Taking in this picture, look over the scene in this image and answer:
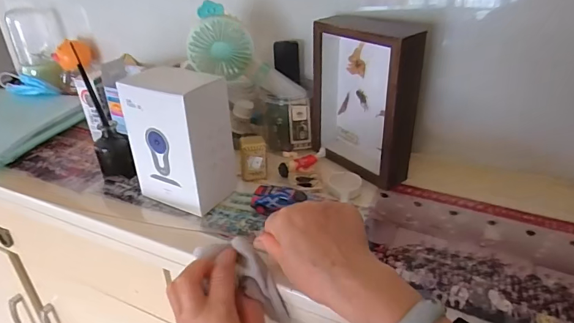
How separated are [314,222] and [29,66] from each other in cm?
75.7

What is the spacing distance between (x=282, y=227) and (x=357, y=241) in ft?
0.202

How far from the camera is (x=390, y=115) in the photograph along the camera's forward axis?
1.519 feet

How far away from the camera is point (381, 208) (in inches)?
18.69

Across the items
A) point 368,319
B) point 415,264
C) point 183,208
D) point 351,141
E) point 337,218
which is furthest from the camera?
point 351,141

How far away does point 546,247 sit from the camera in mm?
414

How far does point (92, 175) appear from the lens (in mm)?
566

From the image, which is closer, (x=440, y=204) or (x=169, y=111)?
(x=169, y=111)

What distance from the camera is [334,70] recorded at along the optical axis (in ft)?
1.864

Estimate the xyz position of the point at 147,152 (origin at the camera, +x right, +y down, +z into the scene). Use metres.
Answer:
(-0.163, -0.011, 0.467)

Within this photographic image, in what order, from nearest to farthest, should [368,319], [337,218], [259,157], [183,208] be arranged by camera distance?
[368,319] → [337,218] → [183,208] → [259,157]

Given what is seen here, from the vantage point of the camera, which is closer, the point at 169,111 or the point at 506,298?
the point at 506,298

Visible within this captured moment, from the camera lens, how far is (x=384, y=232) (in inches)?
17.28

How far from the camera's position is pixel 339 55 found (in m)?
0.550

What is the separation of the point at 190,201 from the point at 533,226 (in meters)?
0.389

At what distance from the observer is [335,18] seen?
1.739 ft

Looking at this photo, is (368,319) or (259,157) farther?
(259,157)

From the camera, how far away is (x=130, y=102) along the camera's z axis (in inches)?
17.42

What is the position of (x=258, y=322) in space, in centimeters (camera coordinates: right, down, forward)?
(-2.6, 14.7, 36.6)

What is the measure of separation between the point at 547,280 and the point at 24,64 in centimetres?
92.5

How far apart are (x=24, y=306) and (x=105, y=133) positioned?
16.23 inches

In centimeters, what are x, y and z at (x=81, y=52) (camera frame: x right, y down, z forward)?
(-39.6, -21.0, 77.0)

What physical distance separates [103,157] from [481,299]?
1.614ft
